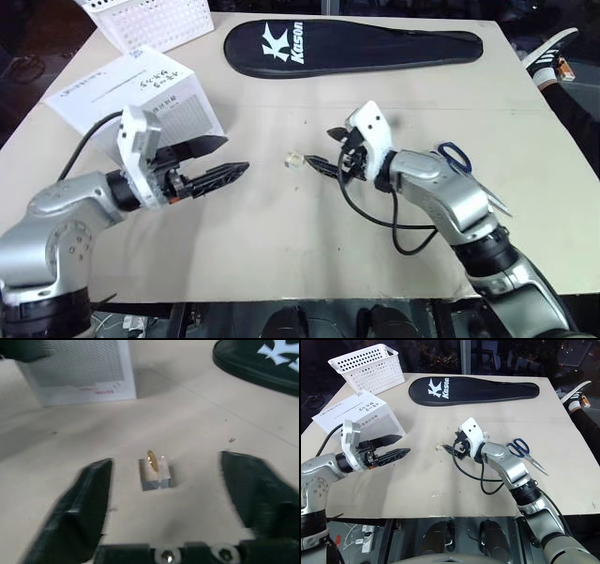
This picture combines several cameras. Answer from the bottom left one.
Where along the depth axis is the small pale block at pixel x=152, y=472, counting from the camera? About 18.0 centimetres.
Using depth, how far is pixel x=252, y=423 from the small pale block at pixel x=152, y=472? About 15.7 centimetres.
Now find how far pixel x=210, y=407 is from pixel x=229, y=420. About 3.7 centimetres.
